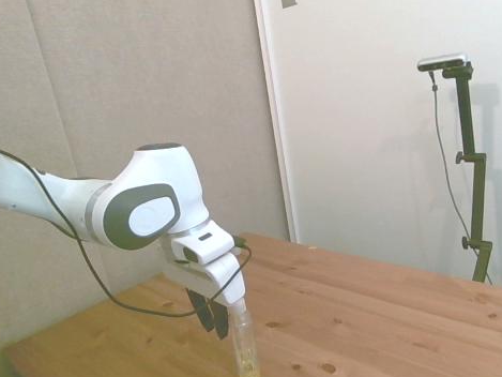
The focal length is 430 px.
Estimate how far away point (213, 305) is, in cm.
70.2
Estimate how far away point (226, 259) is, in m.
0.648
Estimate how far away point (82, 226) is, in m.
0.586
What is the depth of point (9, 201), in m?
0.548
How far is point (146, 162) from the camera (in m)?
0.604
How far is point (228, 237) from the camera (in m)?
0.658
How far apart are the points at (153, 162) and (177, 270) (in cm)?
21.8
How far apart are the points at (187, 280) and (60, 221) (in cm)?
21.5
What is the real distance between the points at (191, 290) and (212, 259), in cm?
14.5
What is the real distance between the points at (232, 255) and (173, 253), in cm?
9.1
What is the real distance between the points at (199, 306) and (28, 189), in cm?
33.2
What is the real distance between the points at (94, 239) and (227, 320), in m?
0.265
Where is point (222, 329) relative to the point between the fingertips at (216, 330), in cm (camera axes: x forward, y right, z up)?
-3.1, 1.6, 1.2
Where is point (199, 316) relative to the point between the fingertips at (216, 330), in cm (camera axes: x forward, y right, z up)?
0.1, -3.1, 2.4
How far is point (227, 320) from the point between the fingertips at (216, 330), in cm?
4.4
